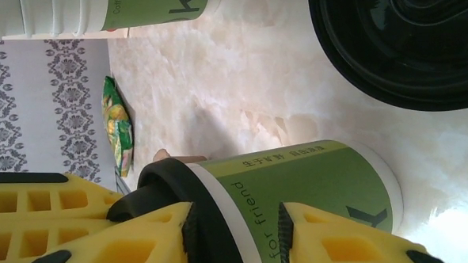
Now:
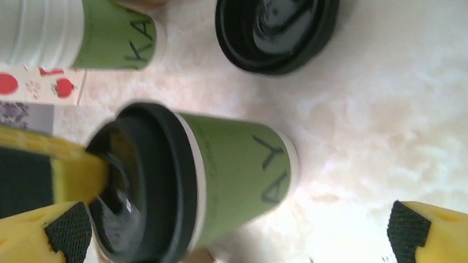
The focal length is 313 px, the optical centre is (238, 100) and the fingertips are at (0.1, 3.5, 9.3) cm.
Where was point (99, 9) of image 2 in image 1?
out of view
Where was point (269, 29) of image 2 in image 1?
[413, 12]
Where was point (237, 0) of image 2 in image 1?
out of view
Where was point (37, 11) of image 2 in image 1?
out of view
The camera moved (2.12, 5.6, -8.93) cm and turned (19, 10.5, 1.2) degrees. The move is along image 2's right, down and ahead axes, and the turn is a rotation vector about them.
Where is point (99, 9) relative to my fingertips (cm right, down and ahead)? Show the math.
Match in image 1: out of view, so can't triangulate
Depth ≈ 29.4 cm
Right of the camera ≈ -13.2 cm
Down from the camera ≈ -8.6 cm
From the fingertips = (right, down, depth) - fingertips = (-13.2, -8.6, 29.4) - (0.1, 3.5, 9.3) = (-13.3, -12.1, 20.1) cm
Would the fingertips close on that exact spot? no
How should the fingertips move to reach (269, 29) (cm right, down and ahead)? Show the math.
Match in image 1: (413, 12)
Lens distortion: small
With the camera's turn undone = (413, 12) rotated by (-19, -10.5, -1.2) degrees = (338, 118)
Shift in y = 118 - 29 = 89 px
Pixels from centre = 118 - 100 = 18 px
Depth = (focal length × move down - pixels from centre × move ahead) / shift = (313 × 5.6 - 18 × (-8.93)) / 89 = (1752.8 - (-160.74)) / 89 = 1913.54 / 89 = 21.5 cm
Right of the camera = (x - centre x) × depth / focal length = (269 - 238) × 21.5 / 313 = 2.1 cm
Down from the camera = (y - centre y) × depth / focal length = (29 - 100) × 21.5 / 313 = -4.9 cm
From the fingertips = (right, down, depth) - fingertips = (2.1, -4.9, 21.5) - (0.1, 3.5, 9.3) = (2.0, -8.4, 12.2) cm
Would the fingertips close on that exact spot? no
